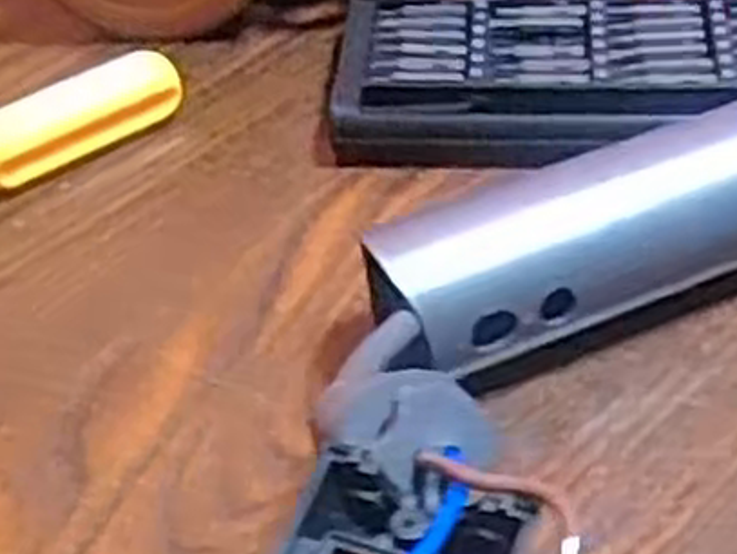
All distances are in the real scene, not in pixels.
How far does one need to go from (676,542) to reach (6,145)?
0.667 feet

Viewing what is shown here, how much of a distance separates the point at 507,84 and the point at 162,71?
9.9 cm

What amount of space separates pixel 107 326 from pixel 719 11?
0.656 feet

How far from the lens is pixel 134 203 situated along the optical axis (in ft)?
1.196

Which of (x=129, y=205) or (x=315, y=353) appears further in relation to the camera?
(x=129, y=205)

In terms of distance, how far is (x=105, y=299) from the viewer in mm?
338

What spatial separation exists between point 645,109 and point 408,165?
0.220ft

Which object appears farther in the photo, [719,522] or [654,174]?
[654,174]

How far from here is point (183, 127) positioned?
15.14 inches

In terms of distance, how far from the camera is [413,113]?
0.367 meters

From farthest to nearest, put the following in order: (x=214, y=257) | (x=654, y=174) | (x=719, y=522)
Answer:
(x=214, y=257) > (x=654, y=174) > (x=719, y=522)

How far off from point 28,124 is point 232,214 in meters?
0.062

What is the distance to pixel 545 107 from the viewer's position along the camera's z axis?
36.5 cm

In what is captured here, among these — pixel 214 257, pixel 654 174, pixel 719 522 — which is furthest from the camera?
pixel 214 257

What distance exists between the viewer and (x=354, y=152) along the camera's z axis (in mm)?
368

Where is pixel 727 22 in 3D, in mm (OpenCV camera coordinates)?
(106, -75, 385)

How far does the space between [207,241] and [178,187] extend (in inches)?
0.98

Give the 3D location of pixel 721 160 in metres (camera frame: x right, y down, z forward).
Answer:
(0.084, -0.028, 0.314)

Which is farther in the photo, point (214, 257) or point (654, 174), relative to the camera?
point (214, 257)

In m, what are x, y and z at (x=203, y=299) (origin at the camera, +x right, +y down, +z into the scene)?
(-0.042, 0.006, 0.338)

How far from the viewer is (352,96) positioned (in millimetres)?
369

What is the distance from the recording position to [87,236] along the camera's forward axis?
35.6cm

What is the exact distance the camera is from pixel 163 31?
0.417m
